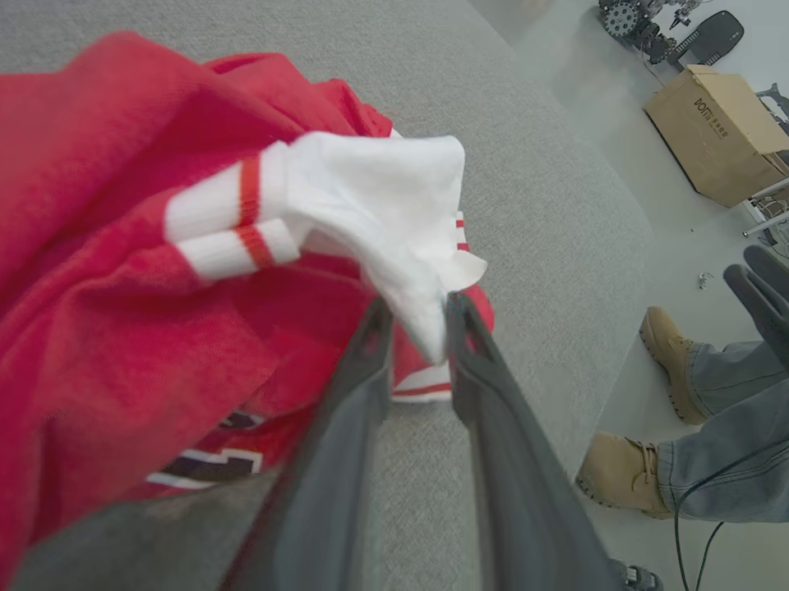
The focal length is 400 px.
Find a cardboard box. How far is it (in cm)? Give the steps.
Location: (721, 130)
Endpoints: (675, 78), (763, 189)
Size in the image = √((763 − 675)² + (189 − 78)²) = 142 px
Actual size ≈ 67.6 cm
Depth = focal length × actual size / size in the image = 400 × 67.6 / 142 = 190.4 cm
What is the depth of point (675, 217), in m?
1.582
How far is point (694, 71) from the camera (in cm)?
185.9
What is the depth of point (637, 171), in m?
1.633
